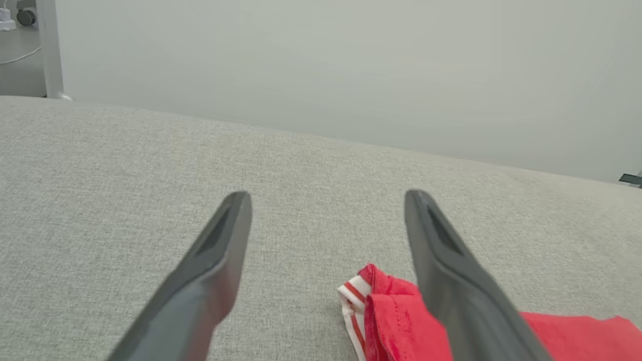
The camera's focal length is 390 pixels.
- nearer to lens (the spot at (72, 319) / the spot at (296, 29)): the spot at (72, 319)
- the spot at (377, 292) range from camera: 9.1 inches
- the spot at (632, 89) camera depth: 28.9 inches
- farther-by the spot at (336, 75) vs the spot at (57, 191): 15.6 inches
